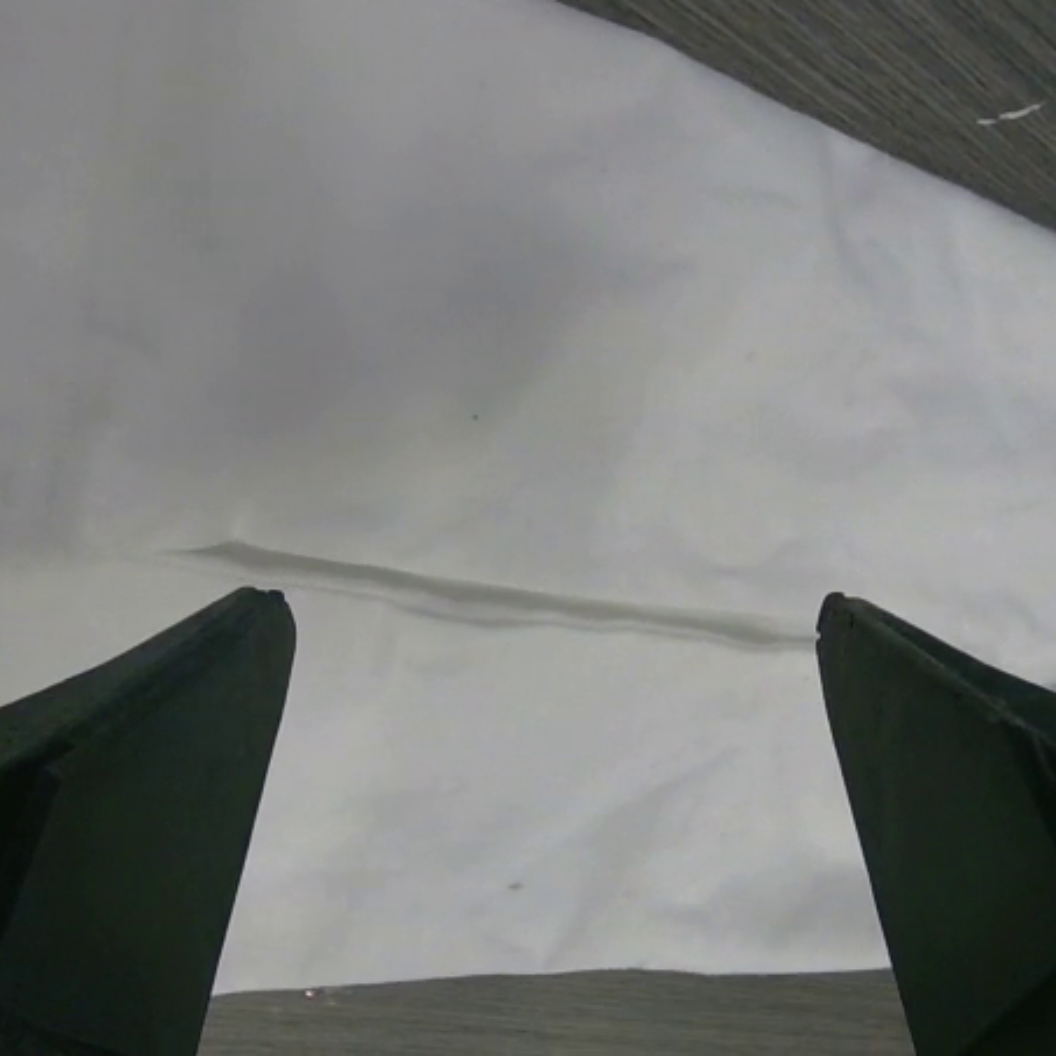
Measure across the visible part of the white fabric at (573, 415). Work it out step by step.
True span ≈ 25.6 cm
Opposite edges: (573, 12), (573, 966)
Span in pixels = 966 − 12 = 954 px
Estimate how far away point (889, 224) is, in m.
0.241
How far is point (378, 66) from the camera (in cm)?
18.3
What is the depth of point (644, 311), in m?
0.221
